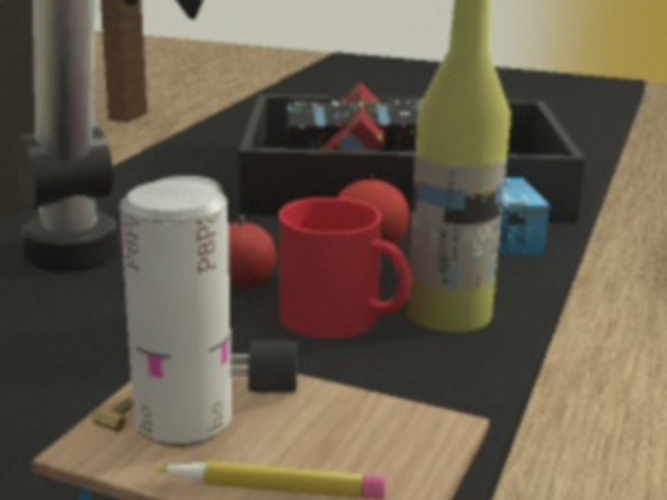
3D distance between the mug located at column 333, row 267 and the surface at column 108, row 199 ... 43 centimetres
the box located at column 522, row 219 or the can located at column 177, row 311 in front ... The can
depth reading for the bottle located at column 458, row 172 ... 81 centimetres
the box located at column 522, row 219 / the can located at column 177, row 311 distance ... 59 centimetres
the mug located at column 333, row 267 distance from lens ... 82 centimetres
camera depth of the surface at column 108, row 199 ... 116 centimetres
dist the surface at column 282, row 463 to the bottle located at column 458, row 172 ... 37 centimetres
